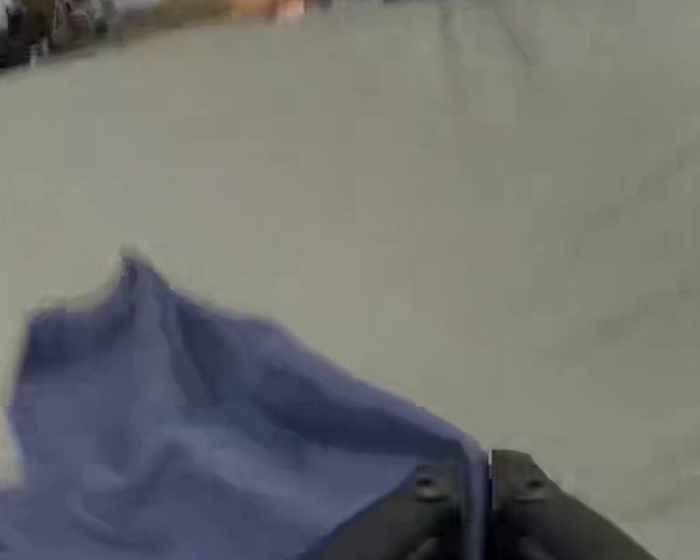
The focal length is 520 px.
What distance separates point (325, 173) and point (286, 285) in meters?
0.11

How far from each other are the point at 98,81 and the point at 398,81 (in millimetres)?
512

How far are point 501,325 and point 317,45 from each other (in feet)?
1.55

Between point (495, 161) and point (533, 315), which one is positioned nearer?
point (533, 315)

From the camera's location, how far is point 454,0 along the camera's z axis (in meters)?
0.64

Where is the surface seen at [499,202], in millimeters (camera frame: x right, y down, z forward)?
(97, -50, 323)

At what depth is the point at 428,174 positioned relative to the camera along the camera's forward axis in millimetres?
359

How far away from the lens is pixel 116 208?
424 millimetres

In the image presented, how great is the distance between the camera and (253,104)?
50.7 cm

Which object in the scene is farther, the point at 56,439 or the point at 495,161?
the point at 495,161

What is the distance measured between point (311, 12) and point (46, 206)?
0.48m

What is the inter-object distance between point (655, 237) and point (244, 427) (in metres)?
0.25

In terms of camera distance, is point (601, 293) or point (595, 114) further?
point (595, 114)

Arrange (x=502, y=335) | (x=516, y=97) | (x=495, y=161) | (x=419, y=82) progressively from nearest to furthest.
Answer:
(x=502, y=335), (x=495, y=161), (x=516, y=97), (x=419, y=82)

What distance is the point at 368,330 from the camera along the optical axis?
280 millimetres

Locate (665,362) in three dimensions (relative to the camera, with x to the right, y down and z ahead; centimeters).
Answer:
(15.3, 4.4, 22.0)

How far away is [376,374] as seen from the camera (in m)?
0.26

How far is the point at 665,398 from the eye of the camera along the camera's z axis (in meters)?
0.21

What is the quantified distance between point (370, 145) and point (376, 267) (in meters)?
0.14

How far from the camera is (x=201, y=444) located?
17.8cm

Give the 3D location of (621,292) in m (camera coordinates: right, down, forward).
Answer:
(0.146, 0.009, 0.254)

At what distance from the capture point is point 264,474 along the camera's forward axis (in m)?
0.17

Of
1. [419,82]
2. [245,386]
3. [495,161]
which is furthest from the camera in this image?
[419,82]
